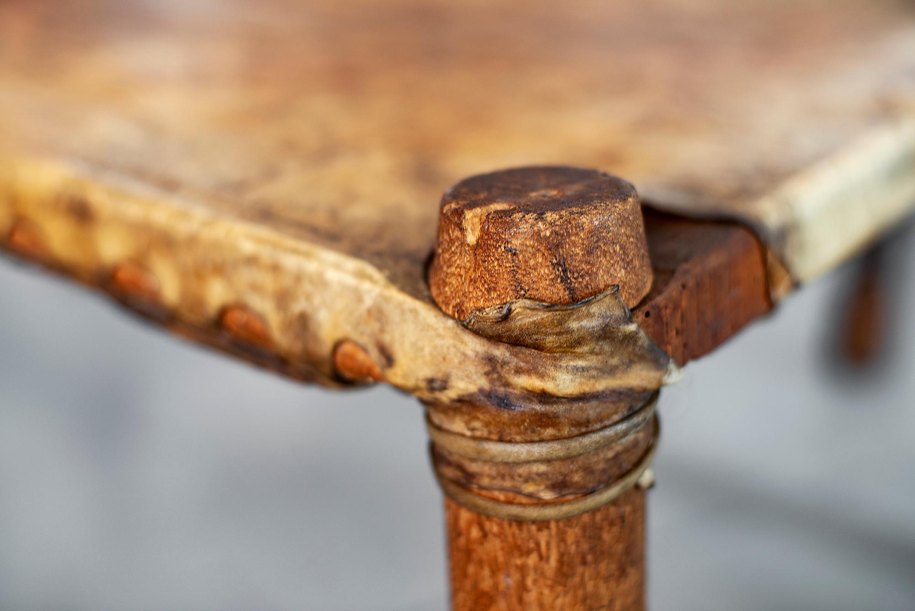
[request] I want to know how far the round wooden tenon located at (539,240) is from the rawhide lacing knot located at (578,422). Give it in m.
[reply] around 0.037 meters
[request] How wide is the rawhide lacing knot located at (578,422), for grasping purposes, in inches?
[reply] around 1.8 inches
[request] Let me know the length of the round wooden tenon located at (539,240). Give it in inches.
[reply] around 1.6 inches
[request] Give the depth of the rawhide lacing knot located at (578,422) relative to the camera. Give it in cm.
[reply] around 27.3 centimeters
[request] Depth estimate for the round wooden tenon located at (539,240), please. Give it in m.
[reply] around 0.265 meters
